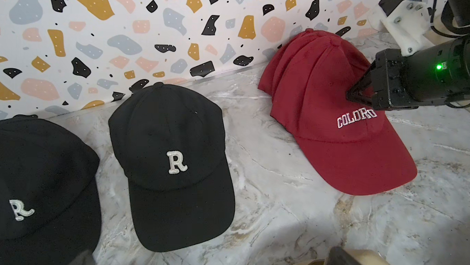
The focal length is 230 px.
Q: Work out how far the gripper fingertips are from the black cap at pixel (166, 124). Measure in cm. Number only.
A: 25.3
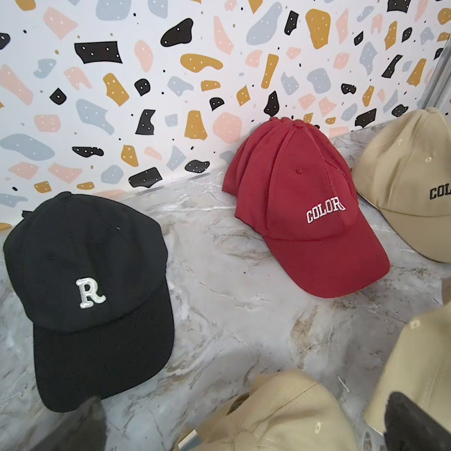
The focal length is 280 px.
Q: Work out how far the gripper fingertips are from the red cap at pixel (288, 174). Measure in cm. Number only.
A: 32.9
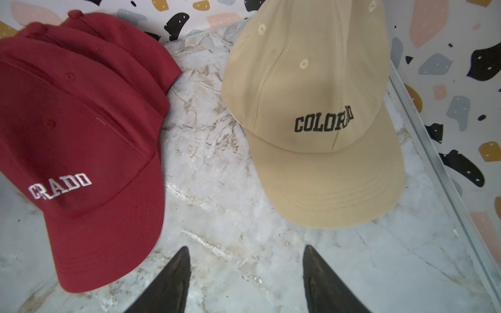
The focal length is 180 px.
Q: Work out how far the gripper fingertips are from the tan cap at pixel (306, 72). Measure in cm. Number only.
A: 15.8
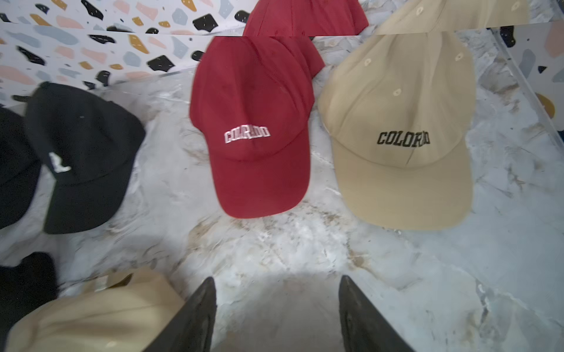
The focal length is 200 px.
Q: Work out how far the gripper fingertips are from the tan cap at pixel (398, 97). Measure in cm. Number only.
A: 27.5
